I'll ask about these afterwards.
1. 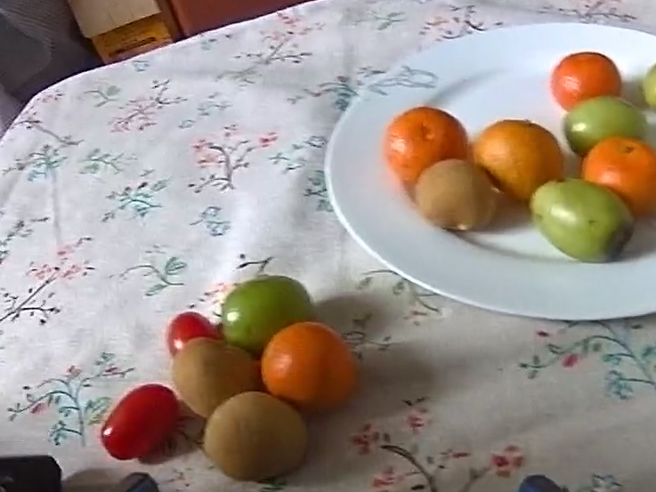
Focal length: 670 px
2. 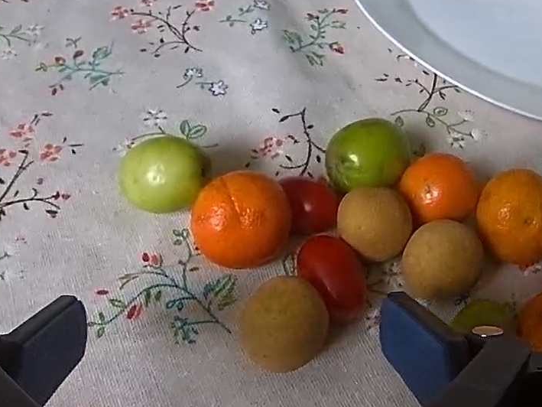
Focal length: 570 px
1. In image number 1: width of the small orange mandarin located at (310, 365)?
Around 3.1 centimetres
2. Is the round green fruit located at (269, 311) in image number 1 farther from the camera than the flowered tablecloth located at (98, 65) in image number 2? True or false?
False
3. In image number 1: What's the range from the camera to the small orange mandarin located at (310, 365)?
Around 20.4 centimetres
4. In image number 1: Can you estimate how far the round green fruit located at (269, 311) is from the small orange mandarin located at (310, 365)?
Around 3.0 centimetres
